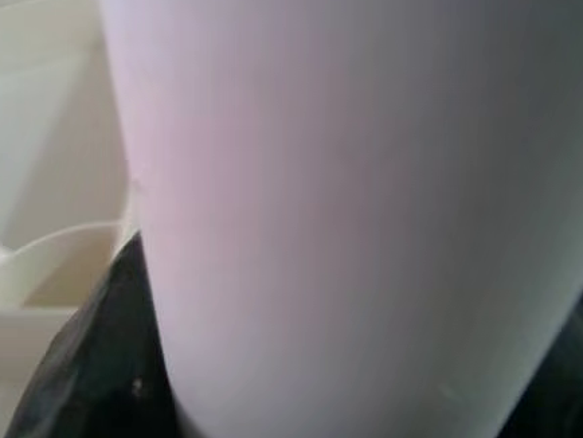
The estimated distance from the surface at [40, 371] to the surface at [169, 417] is 15 millimetres.
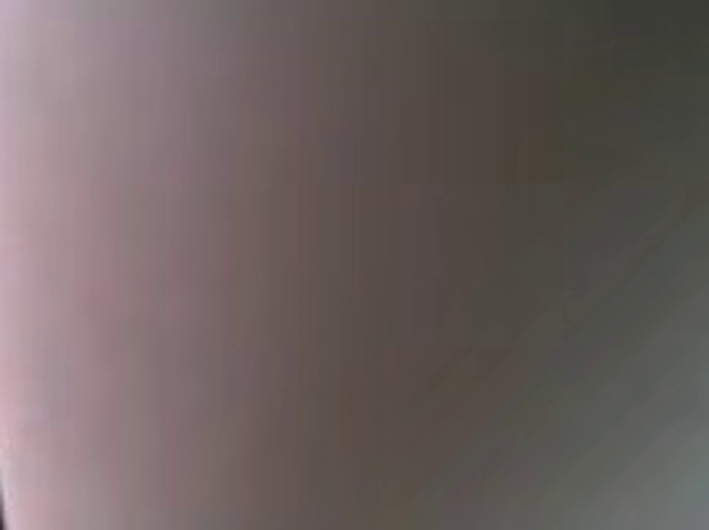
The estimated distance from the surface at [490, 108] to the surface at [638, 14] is 7 millimetres.
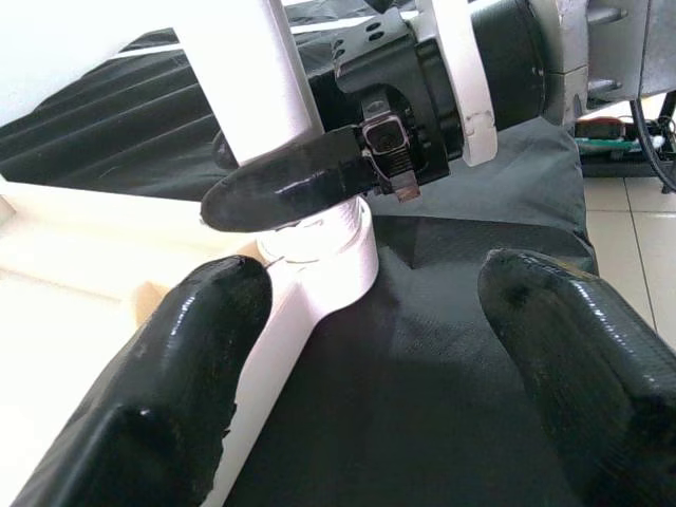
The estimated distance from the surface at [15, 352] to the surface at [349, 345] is 188 millimetres.
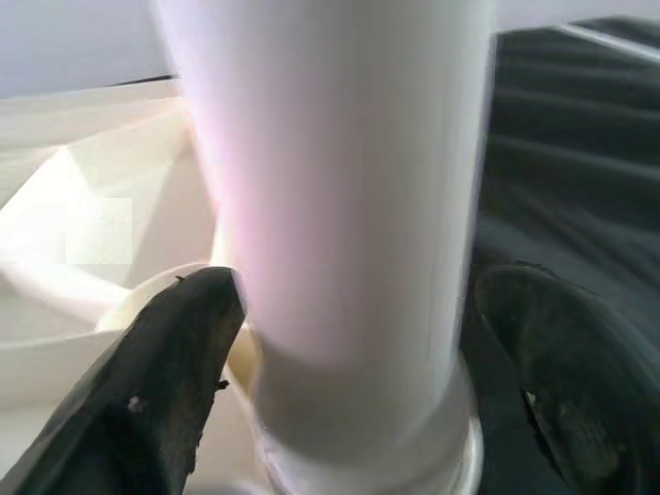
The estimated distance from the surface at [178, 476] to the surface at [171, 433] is 8 millimetres.
